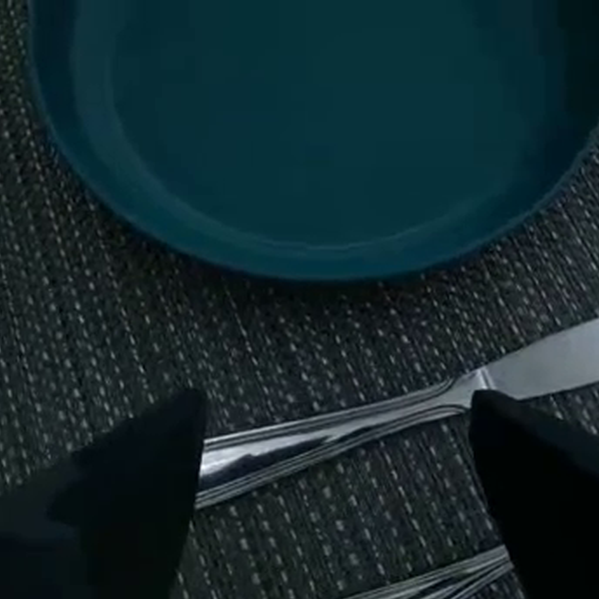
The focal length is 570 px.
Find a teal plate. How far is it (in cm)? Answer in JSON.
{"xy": [326, 140], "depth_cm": 21.2}
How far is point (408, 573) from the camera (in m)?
0.171
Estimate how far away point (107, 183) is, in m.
0.192
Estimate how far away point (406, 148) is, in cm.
21.0
